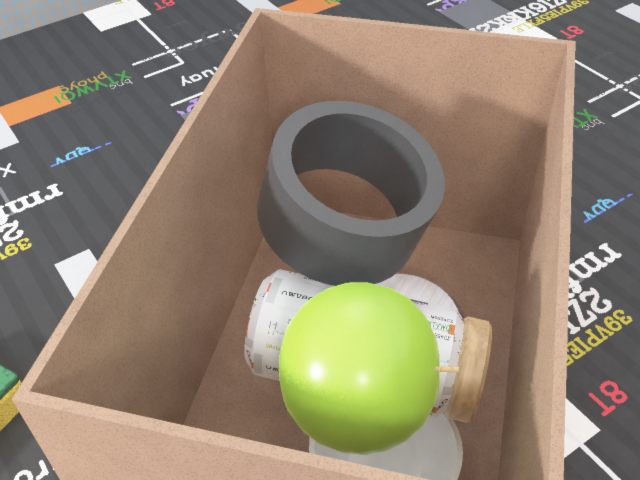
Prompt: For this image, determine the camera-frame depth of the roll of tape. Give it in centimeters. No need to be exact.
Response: 44 cm

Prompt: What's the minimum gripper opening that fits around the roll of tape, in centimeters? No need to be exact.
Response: 9 cm

